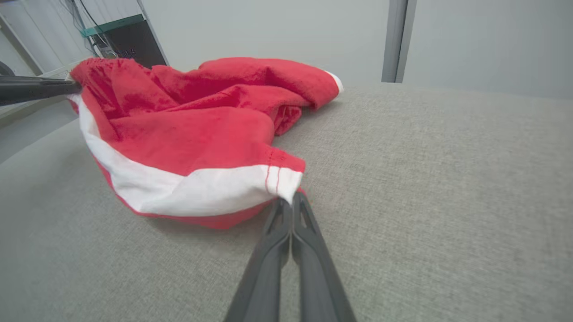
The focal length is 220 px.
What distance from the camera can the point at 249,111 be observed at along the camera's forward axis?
0.558 feet

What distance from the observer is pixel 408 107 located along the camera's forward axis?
0.827 ft

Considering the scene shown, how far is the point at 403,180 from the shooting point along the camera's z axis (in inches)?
6.39

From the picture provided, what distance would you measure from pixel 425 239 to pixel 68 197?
336 mm

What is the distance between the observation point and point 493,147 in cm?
17.7

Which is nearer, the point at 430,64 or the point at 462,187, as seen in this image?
the point at 462,187

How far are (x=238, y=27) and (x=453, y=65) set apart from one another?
2.195 ft

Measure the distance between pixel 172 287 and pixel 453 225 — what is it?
0.178m

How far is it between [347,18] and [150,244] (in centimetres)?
68.7

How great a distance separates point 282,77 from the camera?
0.220 meters

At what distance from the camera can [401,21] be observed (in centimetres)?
52.7

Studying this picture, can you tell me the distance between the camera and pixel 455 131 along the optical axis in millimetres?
202

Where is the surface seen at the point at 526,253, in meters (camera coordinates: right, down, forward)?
(0.130, 0.041, 0.112)

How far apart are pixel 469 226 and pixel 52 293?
28.8 cm

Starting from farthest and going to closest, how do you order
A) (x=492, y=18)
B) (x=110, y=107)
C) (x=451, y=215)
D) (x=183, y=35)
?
(x=183, y=35)
(x=492, y=18)
(x=110, y=107)
(x=451, y=215)

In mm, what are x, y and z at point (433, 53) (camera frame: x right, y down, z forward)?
(358, -302, 518)

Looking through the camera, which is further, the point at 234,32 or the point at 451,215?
the point at 234,32

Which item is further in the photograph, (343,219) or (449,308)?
(343,219)

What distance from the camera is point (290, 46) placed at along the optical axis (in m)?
0.708

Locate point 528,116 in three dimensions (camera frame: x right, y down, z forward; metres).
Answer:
(0.248, -0.063, 0.212)

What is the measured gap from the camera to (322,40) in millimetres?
647

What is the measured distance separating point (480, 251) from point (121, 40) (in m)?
2.122

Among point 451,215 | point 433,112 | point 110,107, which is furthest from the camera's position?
point 433,112
